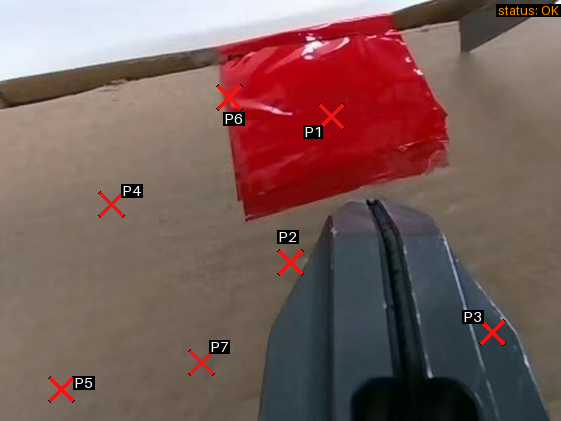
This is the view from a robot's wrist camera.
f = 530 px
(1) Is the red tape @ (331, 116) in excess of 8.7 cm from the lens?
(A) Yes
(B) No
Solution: A
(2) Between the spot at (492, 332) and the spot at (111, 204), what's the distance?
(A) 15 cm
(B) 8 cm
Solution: B
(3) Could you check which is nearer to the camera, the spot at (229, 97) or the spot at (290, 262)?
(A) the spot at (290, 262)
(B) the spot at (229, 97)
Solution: A
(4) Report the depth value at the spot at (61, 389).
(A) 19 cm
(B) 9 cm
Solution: B
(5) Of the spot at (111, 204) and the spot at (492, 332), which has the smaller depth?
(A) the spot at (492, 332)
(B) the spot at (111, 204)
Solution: A
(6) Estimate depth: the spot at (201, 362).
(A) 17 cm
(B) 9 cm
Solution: B
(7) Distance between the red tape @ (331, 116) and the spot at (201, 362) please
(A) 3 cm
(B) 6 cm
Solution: B
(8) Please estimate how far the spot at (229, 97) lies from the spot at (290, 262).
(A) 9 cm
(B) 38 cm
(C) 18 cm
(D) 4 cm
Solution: D
